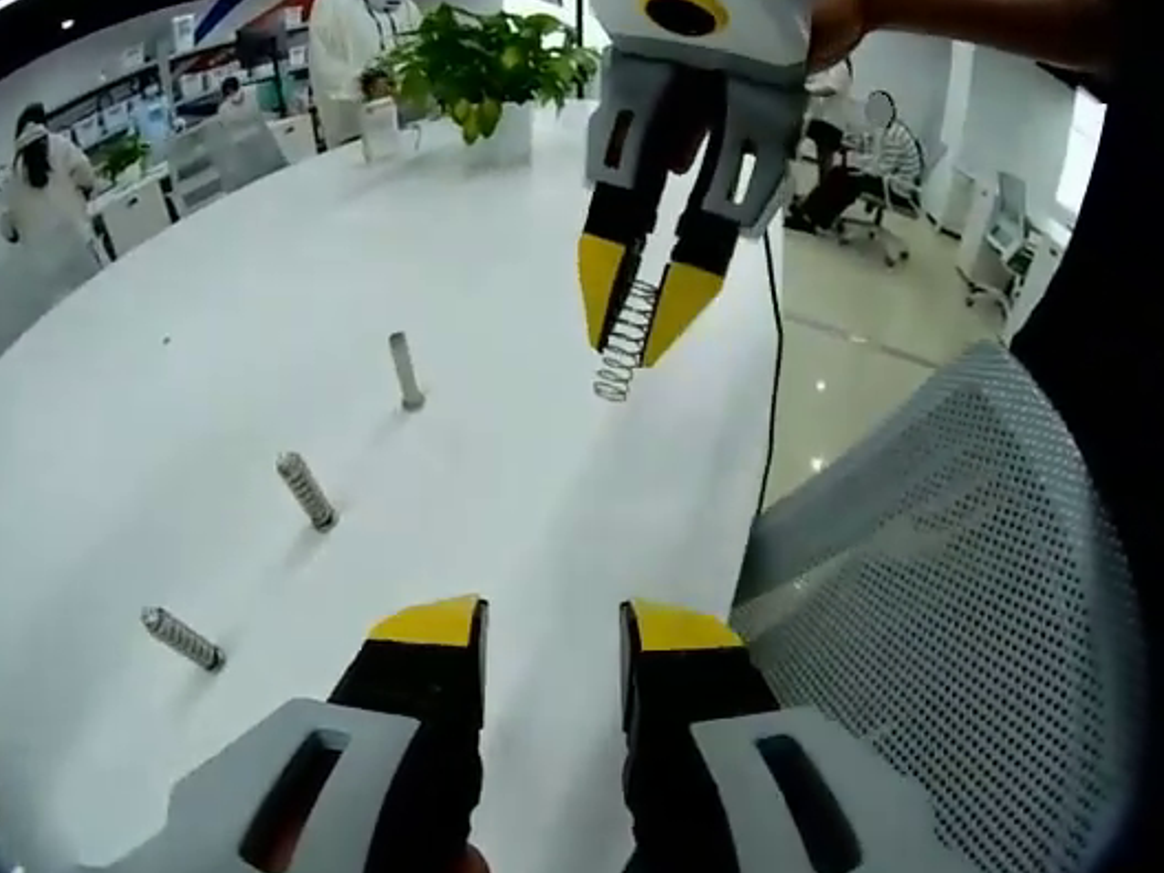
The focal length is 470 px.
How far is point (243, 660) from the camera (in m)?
0.172
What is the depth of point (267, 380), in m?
0.339
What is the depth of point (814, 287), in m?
2.188
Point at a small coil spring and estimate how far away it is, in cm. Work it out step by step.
Pixel: (624, 347)
Opposite edges: (607, 400), (646, 283)
Apparent size = sqrt((646 - 607)**2 + (400 - 283)**2) = 123 px
Actual size ~ 5.3 cm
Distance = focal length * actual size / apparent size = 470 * 5.3 / 123 = 20.3 cm
